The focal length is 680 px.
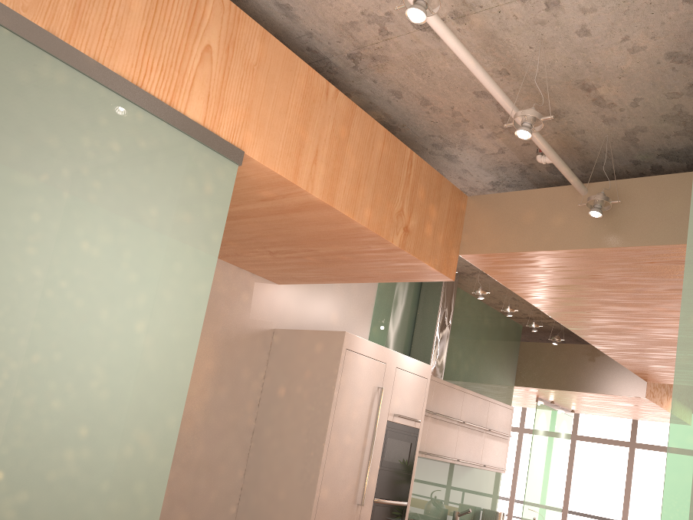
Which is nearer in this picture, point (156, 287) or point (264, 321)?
point (156, 287)

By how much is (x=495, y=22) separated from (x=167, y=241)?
1.72 m

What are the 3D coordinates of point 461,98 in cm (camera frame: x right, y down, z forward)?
(62, -86, 374)

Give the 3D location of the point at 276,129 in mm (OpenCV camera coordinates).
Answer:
(-316, -585, 3125)

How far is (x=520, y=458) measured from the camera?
41.0 feet

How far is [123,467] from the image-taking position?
2.43 meters

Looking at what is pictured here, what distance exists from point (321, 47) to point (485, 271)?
74.0 inches

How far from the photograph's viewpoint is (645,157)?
3.97 meters

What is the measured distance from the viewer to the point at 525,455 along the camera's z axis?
12.4 metres

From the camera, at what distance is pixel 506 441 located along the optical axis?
7.33 m

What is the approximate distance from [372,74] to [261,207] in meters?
0.91

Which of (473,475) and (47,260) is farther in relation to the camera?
(473,475)

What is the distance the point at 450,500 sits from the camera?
7.12 m

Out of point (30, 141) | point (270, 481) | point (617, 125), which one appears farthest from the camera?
point (270, 481)

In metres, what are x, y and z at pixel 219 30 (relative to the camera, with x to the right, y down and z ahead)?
(-0.52, -0.94, 2.90)

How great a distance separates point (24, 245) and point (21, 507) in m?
0.85

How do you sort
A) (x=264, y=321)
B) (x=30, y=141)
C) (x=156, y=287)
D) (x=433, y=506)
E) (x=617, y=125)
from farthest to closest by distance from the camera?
(x=433, y=506)
(x=264, y=321)
(x=617, y=125)
(x=156, y=287)
(x=30, y=141)

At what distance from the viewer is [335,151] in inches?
135

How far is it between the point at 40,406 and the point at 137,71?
1.26 metres

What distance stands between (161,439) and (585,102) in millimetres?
2636

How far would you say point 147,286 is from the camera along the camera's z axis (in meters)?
2.56

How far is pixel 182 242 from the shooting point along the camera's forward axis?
106 inches

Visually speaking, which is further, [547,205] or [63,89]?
[547,205]
